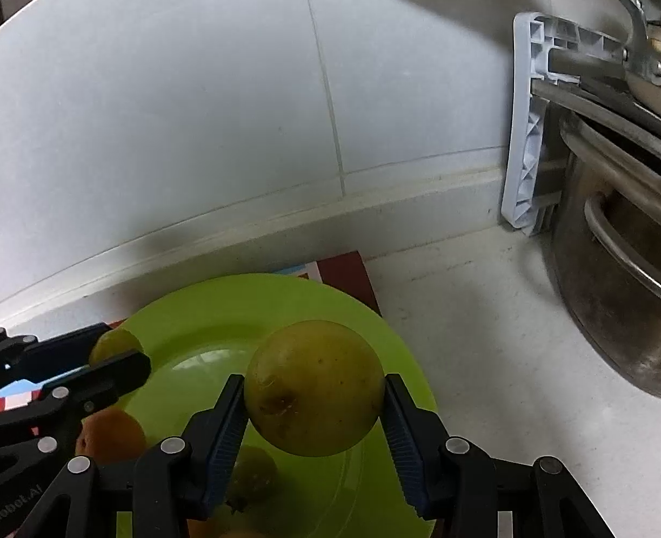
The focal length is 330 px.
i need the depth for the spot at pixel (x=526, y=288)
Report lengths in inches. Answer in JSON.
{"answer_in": 8}
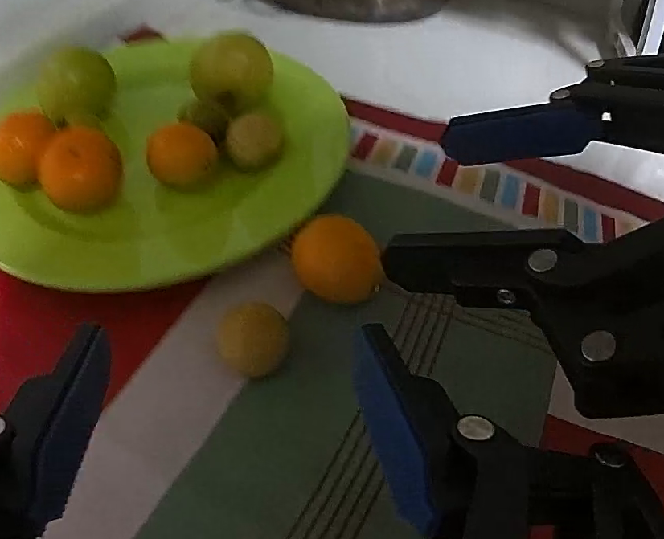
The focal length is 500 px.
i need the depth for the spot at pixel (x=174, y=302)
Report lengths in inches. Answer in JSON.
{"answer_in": 8}
